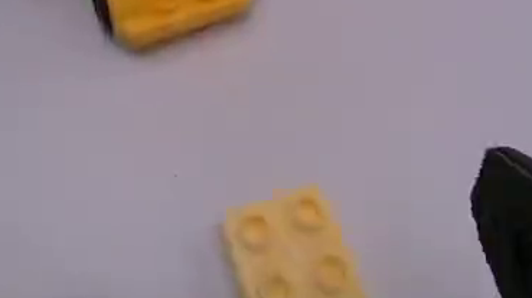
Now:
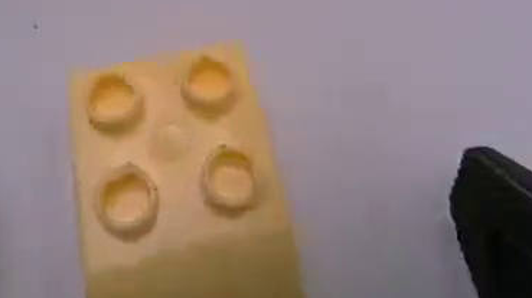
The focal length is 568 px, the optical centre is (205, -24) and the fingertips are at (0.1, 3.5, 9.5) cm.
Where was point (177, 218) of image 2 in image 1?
out of view
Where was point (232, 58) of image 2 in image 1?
[318, 196]
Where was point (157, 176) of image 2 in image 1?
[290, 276]
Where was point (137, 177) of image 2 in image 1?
[280, 278]
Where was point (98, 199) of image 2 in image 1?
[260, 293]
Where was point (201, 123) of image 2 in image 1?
[306, 240]
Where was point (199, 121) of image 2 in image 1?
[305, 239]
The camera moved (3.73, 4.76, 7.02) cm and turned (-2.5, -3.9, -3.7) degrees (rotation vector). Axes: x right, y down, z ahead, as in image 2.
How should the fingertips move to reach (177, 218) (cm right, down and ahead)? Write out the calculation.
Match in image 1: out of view, so can't triangulate
Estimated depth ≈ 8.8 cm
Right of the camera = (x − centre x) × depth / focal length = (177 − 205) × 8.8 / 568 = -0.4 cm
Down from the camera = (y − centre y) × depth / focal length = (218 − (-24)) × 8.8 / 568 = 3.7 cm
From the fingertips = (right, down, depth) − fingertips = (-0.4, 3.7, 8.8) − (0.1, 3.5, 9.5) = (-0.5, 0.2, -0.7) cm
Would closing now pinch that exact spot? yes
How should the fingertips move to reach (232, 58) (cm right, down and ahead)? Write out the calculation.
Match in image 1: (318, 196)
Lens distortion: small
Without the rotation = (318, 196) rotated by (2.5, 3.9, 3.7) degrees = (343, 179)
Parallax in y = 179 − 58 = 121 px
Pixels from centre = 179 − (-24) = 203 px
Depth = (focal length × move down − pixels from centre × move ahead) / parallax = (568 × 4.76 − 203 × 7.02) / 121 = (2703.68 − 1425.06) / 121 = 1278.62 / 121 = 10.6 cm
Right of the camera = (x − centre x) × depth / focal length = (232 − 205) × 10.6 / 568 = 0.5 cm
Down from the camera = (y − centre y) × depth / focal length = (58 − (-24)) × 10.6 / 568 = 1.5 cm
From the fingertips = (right, down, depth) − fingertips = (0.5, 1.5, 10.6) − (0.1, 3.5, 9.5) = (0.4, -2.0, 1.1) cm
Would closing now pinch that exact spot? no
